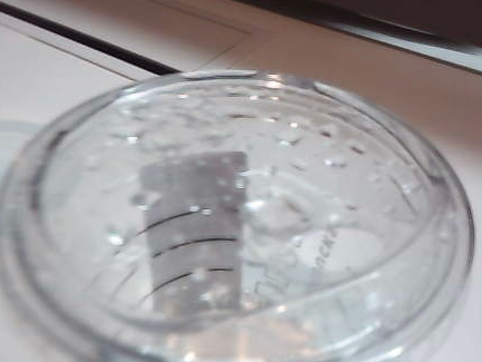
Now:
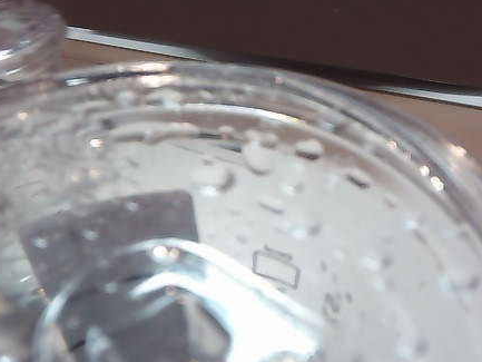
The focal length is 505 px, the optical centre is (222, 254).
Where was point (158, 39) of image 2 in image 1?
out of view
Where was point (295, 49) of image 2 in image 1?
out of view
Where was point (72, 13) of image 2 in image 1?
out of view
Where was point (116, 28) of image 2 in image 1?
out of view
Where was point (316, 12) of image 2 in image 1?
out of view
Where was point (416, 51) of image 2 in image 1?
out of view
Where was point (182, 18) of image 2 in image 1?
out of view
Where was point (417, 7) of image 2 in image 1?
out of view
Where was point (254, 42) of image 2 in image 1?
out of view
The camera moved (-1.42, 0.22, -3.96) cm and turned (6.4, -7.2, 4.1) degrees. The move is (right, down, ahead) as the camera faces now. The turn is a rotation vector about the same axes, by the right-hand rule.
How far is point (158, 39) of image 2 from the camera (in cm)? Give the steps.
Same point in image 1: out of view, so can't triangulate
Estimated depth ~ 57.6 cm
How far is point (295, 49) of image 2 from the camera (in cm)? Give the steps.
Same point in image 1: out of view, so can't triangulate
Estimated depth ~ 47.6 cm
